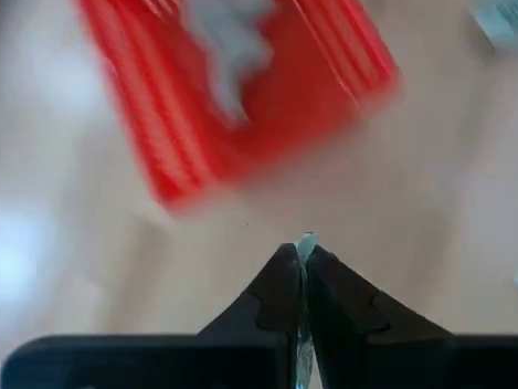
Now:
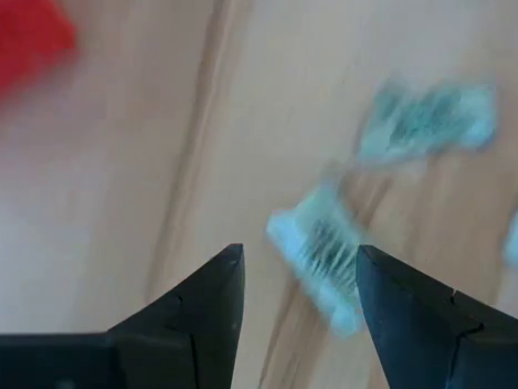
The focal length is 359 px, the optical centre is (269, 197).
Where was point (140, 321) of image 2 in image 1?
on the gripper
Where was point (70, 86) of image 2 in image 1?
[359, 165]
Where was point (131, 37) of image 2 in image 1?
[415, 128]
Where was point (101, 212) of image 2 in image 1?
[377, 269]
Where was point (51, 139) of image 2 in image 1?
[340, 205]
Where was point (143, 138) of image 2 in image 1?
[418, 212]
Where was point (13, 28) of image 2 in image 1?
[325, 120]
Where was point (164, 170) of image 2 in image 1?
[435, 240]
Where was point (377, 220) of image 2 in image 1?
out of view
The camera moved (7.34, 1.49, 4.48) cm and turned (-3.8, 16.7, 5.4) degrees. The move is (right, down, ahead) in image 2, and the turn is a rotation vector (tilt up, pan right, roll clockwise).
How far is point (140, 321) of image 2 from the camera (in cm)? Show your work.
Match in image 1: it moves with the camera, so can't triangulate
Estimated depth ≈ 6.2 cm
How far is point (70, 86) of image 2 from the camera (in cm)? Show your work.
Match in image 1: (359, 165)
Lens distortion: small
With the camera's turn undone = (359, 165) rotated by (3.8, -16.7, -5.4) degrees = (249, 139)
Disparity in x = 249 - 70 = 179 px
Pixels from centre = 249 - 269 = -20 px
Depth = (focal length · move right - pixels from centre · move ahead) / disparity = (359 · 7.34 - (-20) · 4.48) / 179 = (2635.06 - (-89.6)) / 179 = 2724.66 / 179 = 15.2 cm
